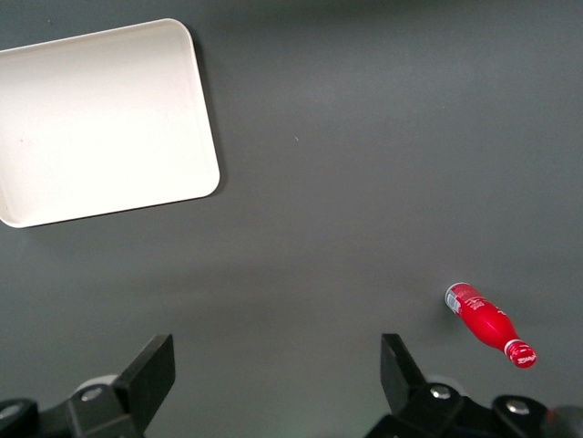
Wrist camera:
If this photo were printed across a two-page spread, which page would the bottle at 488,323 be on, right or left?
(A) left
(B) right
B
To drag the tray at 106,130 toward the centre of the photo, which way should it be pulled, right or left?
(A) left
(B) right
B
